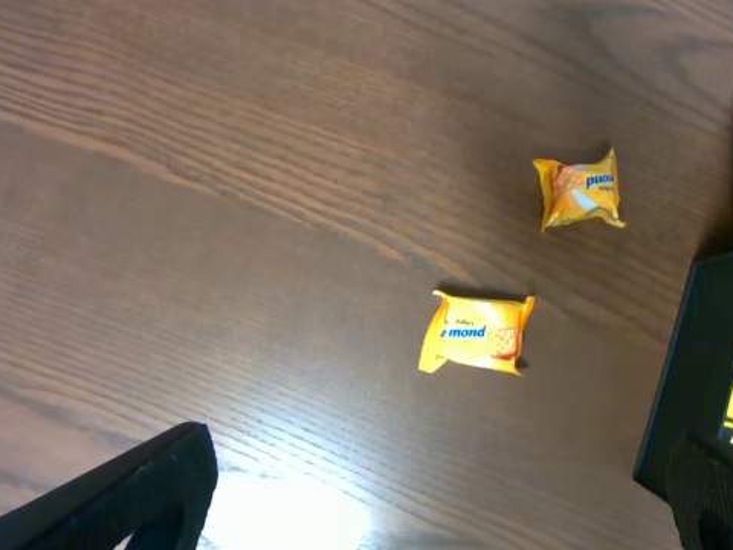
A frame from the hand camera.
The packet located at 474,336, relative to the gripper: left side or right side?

right

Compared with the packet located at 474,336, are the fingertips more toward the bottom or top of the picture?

bottom

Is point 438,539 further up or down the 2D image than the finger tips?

down

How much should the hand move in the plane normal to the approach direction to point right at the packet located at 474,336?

26 mm right and 127 mm down

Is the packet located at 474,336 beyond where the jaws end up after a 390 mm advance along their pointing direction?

no

